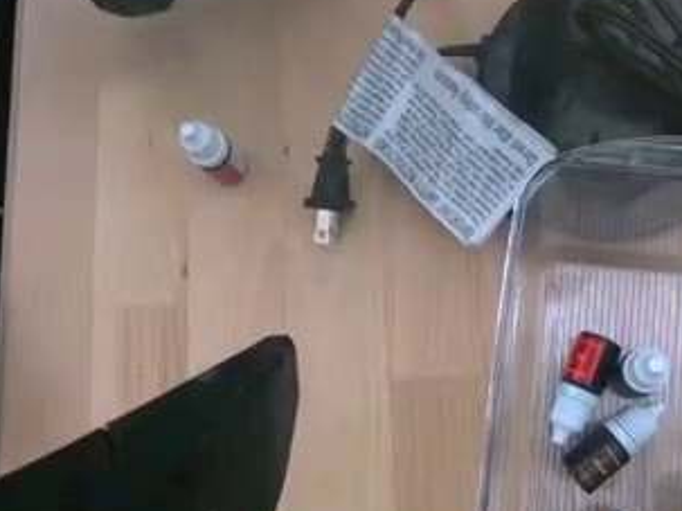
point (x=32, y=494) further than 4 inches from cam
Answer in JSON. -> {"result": false}
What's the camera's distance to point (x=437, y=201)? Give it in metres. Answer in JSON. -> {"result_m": 0.320}
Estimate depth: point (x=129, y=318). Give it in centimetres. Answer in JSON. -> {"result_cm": 36.7}
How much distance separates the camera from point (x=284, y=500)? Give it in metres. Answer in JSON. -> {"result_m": 0.333}
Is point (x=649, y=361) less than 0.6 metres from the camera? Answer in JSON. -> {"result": true}
